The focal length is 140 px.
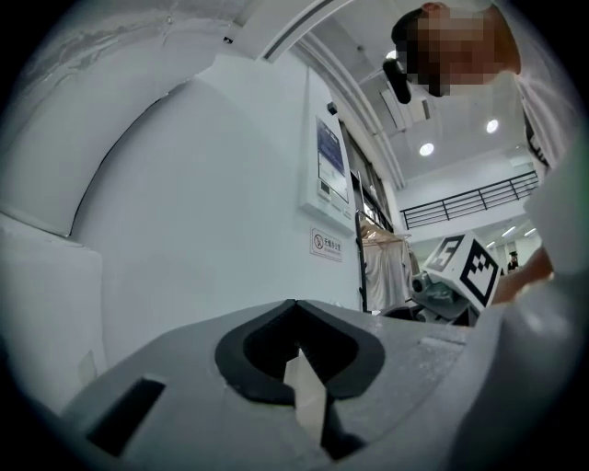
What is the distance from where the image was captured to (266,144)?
49.3cm

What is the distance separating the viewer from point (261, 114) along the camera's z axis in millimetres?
506

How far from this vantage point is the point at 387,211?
4049 mm

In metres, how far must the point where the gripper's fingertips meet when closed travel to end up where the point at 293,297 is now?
0.351

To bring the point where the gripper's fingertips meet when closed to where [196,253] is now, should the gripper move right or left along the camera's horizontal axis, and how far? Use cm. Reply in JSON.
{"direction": "left", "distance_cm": 22.5}

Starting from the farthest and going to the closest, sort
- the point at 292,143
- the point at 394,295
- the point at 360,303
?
1. the point at 394,295
2. the point at 360,303
3. the point at 292,143

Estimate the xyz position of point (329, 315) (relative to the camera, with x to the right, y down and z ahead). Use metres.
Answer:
(0.023, 0.052, 0.079)

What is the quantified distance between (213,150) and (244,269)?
355 mm

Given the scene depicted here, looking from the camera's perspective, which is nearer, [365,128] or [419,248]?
[365,128]

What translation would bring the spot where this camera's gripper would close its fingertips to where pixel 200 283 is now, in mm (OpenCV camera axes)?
(-214, 59, 151)

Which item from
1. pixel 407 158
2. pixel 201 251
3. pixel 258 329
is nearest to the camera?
pixel 258 329

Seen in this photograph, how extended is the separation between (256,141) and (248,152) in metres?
0.076

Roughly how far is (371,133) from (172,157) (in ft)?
14.686

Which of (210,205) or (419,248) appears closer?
(210,205)

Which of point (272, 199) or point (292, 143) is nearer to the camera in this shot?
point (272, 199)

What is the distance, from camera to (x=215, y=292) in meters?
0.281

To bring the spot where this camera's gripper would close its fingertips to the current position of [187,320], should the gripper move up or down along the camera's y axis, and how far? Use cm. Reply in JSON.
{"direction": "down", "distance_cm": 13.0}

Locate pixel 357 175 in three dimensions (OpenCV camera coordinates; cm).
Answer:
(102.3, -93.3, 203.8)

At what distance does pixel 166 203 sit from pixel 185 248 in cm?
11.1

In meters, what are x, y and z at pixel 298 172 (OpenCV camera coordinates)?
(0.020, -0.273, 0.598)

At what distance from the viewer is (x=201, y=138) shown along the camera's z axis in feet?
1.022

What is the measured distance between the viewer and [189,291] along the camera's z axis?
0.788ft

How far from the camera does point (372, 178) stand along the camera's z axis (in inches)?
141.05

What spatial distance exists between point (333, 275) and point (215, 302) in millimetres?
489

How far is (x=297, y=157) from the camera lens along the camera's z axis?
0.618 m

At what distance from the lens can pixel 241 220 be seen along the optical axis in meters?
0.373

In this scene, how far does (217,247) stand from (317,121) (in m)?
1.045
